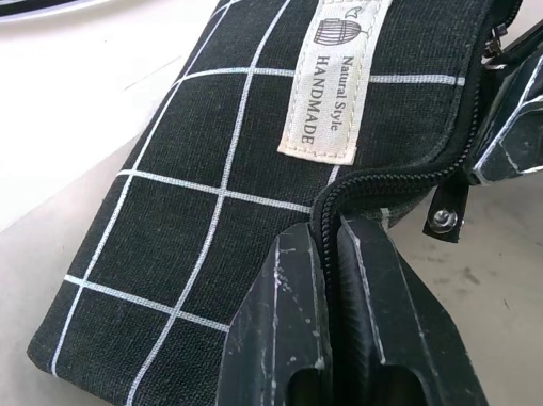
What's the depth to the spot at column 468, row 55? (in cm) 10.7 centimeters.
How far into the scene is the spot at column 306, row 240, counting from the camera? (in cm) 8.5 centimeters.
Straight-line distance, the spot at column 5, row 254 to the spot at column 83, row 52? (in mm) 150 millimeters.
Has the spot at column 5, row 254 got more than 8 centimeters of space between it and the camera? Yes.
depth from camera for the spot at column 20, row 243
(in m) 0.162 meters.
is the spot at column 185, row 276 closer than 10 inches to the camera Yes.
